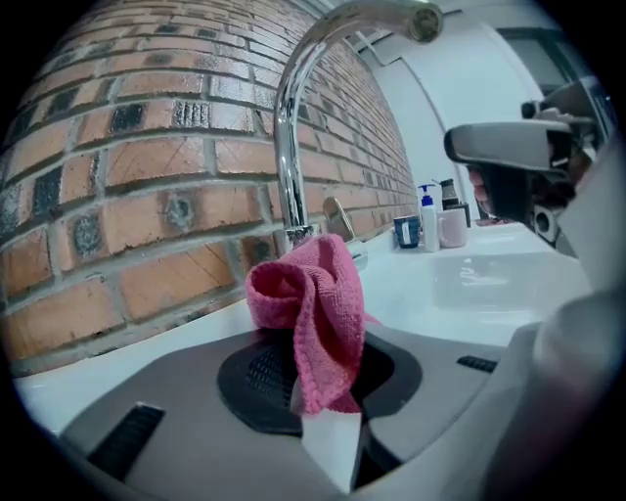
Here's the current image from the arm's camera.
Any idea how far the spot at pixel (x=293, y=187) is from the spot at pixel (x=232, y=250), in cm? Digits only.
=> 9.7
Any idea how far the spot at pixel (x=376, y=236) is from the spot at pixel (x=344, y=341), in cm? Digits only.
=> 38.7
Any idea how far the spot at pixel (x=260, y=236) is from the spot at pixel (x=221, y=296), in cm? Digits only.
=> 8.3
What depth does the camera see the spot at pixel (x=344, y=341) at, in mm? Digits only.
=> 70
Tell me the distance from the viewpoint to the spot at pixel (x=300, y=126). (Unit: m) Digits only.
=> 0.223
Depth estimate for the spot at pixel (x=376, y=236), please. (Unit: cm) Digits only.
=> 41.0
